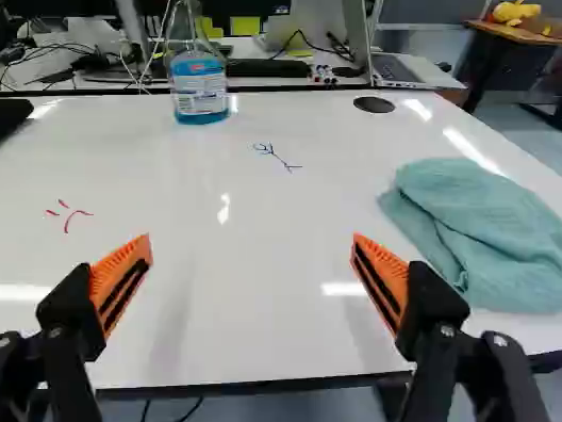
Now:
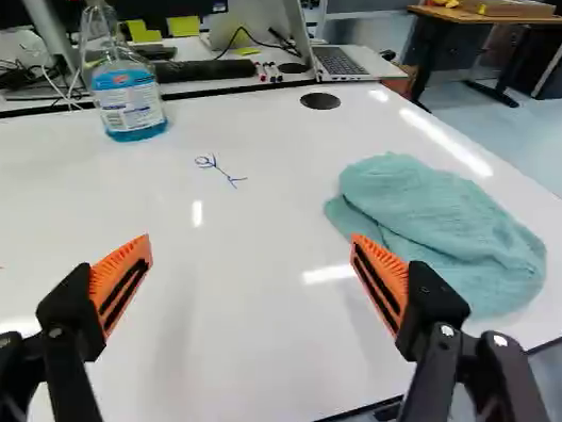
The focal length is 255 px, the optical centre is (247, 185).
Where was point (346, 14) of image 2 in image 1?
[398, 25]
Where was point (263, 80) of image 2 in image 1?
[317, 81]
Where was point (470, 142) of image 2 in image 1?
[530, 157]
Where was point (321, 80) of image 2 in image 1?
[376, 85]
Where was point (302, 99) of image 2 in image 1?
[356, 102]
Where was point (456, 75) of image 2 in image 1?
[511, 96]
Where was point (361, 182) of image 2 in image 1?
[420, 179]
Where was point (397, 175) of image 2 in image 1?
[456, 175]
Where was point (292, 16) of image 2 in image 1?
[350, 23]
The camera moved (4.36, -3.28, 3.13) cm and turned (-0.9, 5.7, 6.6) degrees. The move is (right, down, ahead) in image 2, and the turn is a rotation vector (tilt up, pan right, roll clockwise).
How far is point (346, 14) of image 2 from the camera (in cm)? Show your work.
Same point in image 1: (398, 25)
Lens distortion: small
With the camera's turn undone = (398, 25) rotated by (0.9, -5.7, -6.6) degrees = (348, 13)
Disparity in x = 348 - 346 = 2 px, too small to triangulate
Estimated depth: about 204.3 cm
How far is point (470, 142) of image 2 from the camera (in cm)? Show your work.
Same point in image 1: (530, 157)
Lens distortion: too large to triangulate
Estimated depth: about 43.3 cm
